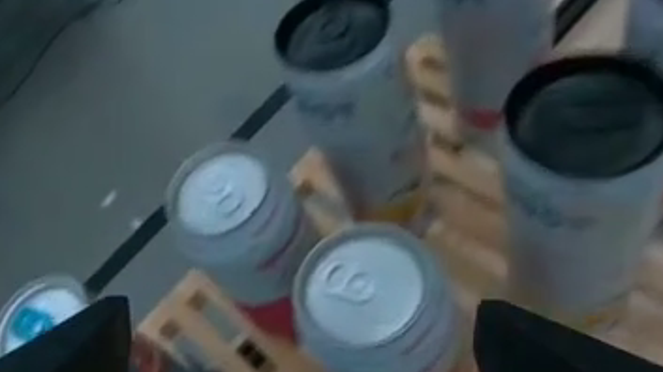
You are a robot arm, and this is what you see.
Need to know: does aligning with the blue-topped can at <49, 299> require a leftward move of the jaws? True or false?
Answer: true
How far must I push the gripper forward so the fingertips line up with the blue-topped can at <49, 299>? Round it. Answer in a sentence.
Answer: Measured along the approach axis, the fingertips are short of the blue-topped can at <49, 299> by 16 centimeters.
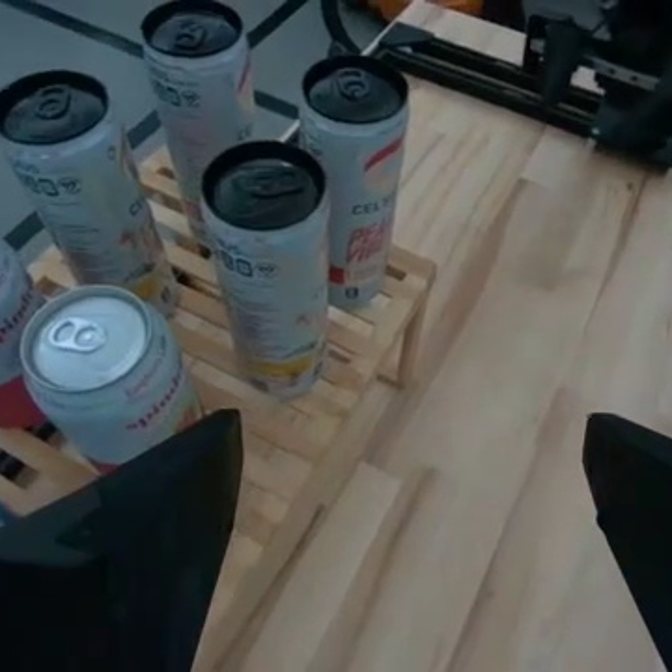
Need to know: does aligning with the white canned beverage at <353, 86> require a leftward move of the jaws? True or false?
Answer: true
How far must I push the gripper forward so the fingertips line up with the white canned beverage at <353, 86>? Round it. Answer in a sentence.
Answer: Measured along the approach axis, the fingertips are short of the white canned beverage at <353, 86> by 24 centimeters.
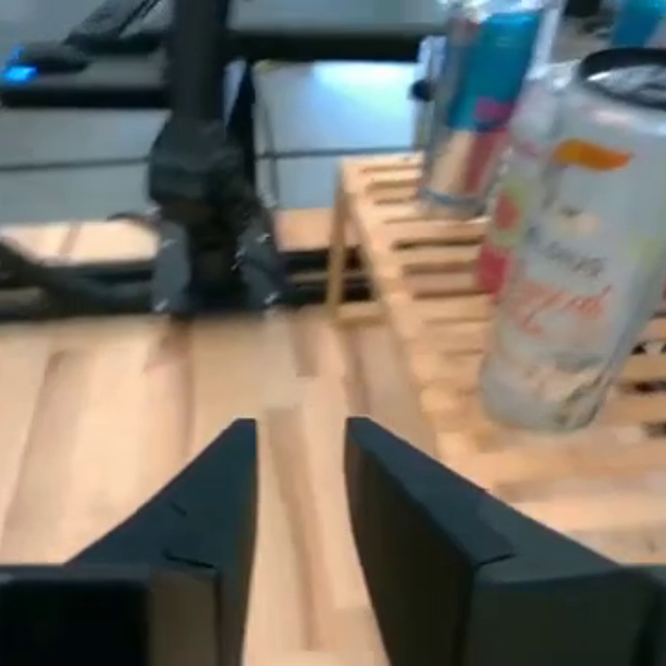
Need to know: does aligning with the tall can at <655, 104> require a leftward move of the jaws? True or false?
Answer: false
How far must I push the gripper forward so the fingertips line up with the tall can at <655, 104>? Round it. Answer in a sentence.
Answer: Measured along the approach axis, the fingertips are short of the tall can at <655, 104> by 9 centimeters.
